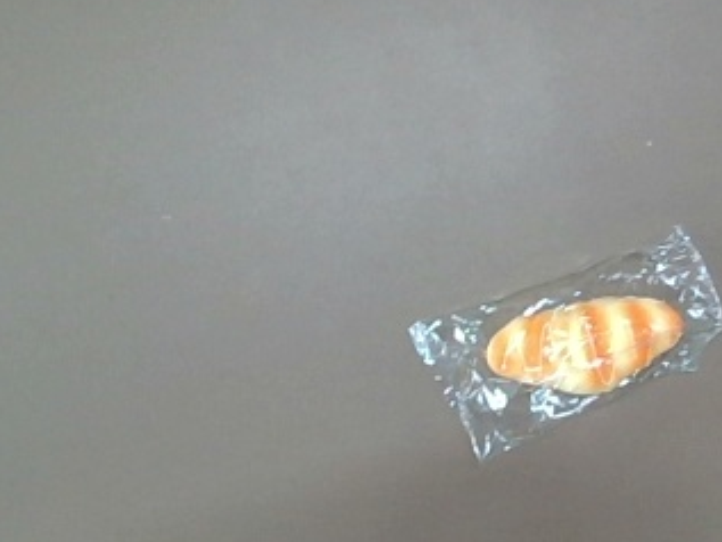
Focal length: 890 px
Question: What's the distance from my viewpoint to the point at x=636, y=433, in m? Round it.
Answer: 0.60 m

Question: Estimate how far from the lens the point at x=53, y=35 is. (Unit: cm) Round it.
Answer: 64 cm

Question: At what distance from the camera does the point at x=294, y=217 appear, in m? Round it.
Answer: 0.62 m

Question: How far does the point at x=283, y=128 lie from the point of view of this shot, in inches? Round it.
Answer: 24 in

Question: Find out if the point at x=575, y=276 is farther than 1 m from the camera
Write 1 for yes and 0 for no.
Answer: 0

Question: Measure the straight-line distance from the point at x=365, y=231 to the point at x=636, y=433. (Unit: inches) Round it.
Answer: 9 in

